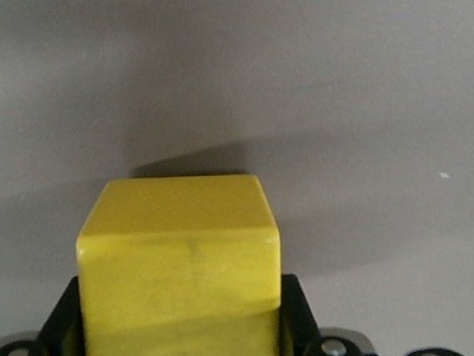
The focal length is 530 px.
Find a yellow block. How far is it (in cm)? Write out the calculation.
Location: (179, 254)
Edge pixels: (81, 298), (279, 291)
Span in pixels = sqrt((279 - 81)^2 + (298 - 291)^2) = 198 px
Physical span: about 5.1 cm
Depth = focal length * physical span / span in pixels = 530 * 5.1 / 198 = 13.7 cm
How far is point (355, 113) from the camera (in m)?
0.185
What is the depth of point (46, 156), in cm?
18.8
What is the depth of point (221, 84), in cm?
18.1
